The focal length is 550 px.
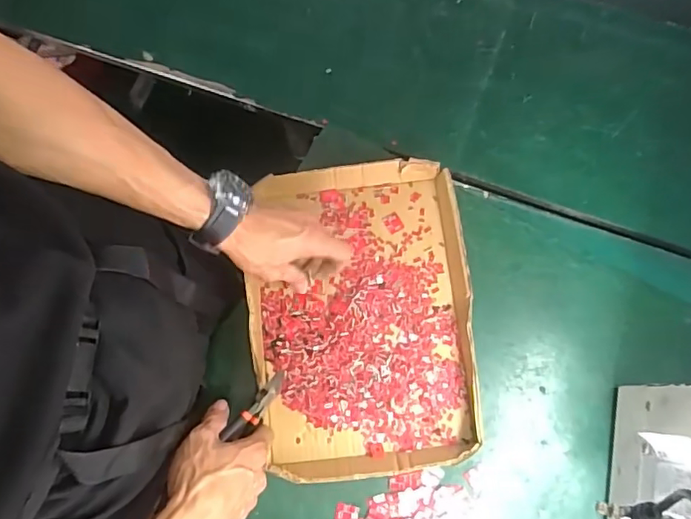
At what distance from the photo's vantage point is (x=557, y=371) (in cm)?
59.7

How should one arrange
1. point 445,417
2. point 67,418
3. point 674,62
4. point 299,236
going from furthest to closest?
point 674,62, point 445,417, point 299,236, point 67,418

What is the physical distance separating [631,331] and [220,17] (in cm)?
62.9

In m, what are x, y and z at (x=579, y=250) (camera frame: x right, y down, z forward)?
(0.267, -0.010, 0.623)

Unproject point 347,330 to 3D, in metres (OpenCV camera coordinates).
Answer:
(0.002, 0.079, 0.607)

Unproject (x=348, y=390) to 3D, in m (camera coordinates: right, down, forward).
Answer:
(0.003, 0.142, 0.595)

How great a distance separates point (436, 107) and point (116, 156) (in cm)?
39.4

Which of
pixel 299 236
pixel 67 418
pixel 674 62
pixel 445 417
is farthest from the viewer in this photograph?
pixel 674 62

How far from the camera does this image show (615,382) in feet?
1.93

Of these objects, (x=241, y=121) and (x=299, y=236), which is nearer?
(x=299, y=236)

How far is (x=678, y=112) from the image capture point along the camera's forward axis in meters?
0.66

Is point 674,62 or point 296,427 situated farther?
point 674,62

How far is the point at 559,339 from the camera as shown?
0.60 meters

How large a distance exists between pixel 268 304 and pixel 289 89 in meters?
0.28

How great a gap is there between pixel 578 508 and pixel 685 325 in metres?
0.23

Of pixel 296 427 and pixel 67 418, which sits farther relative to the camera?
pixel 296 427

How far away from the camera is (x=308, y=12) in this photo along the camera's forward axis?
711mm

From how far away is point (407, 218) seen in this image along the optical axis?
25.17 inches

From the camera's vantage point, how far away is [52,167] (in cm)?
41.2

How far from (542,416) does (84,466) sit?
1.472 ft

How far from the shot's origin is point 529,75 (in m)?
0.69

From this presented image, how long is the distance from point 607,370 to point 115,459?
49.2cm

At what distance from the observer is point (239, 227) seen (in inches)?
19.47
